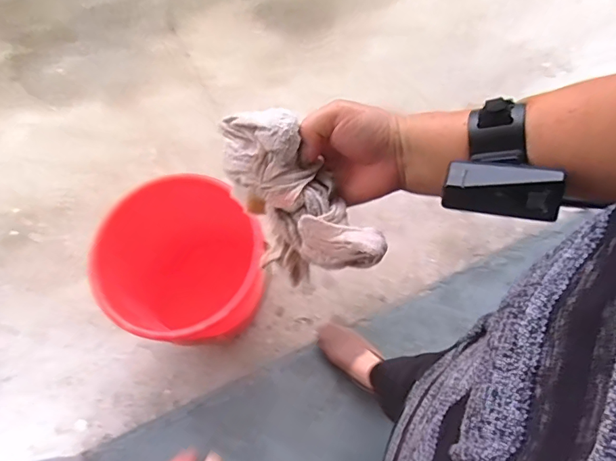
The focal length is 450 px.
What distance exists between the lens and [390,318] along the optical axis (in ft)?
3.693

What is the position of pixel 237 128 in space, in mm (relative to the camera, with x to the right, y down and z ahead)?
(-55, -80, 350)

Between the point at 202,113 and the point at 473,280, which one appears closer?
the point at 473,280

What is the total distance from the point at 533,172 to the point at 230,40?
4.587 feet

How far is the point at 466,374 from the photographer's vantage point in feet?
0.886

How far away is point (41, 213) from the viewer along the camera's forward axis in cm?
128.9

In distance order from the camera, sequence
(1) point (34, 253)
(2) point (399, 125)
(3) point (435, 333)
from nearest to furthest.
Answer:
(2) point (399, 125) < (3) point (435, 333) < (1) point (34, 253)

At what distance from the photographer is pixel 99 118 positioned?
136.7 centimetres

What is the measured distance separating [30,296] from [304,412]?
2.617 feet

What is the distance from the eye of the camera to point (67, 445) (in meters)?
1.080

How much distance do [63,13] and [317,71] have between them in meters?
0.914

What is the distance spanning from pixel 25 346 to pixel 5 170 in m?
0.533

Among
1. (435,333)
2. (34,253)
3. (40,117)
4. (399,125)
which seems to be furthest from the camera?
(40,117)

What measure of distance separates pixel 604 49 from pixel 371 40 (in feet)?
2.366

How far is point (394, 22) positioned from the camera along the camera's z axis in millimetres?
1496

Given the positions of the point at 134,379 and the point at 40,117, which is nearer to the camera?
the point at 134,379

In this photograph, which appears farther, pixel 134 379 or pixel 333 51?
pixel 333 51

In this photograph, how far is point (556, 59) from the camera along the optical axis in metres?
1.370

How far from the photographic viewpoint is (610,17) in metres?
1.437

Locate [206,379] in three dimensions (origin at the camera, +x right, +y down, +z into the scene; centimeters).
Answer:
(-25.7, 37.8, 113.4)

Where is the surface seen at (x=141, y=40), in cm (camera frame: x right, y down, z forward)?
(-57.7, -65.9, 155.2)

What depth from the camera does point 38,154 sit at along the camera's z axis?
4.389 feet

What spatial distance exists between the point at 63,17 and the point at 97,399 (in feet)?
4.206
